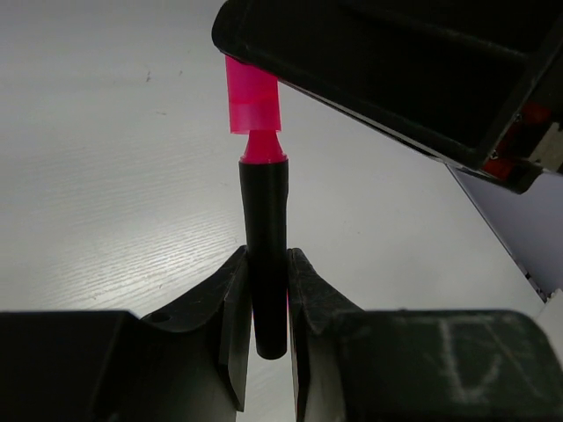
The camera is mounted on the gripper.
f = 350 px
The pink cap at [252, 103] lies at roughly 4 inches from the camera.
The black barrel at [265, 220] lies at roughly 5 inches from the camera.
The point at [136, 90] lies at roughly 15 inches from the camera.
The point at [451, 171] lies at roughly 25 inches from the camera.
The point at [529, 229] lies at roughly 24 inches from the camera.
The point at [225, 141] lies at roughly 16 inches from the camera.
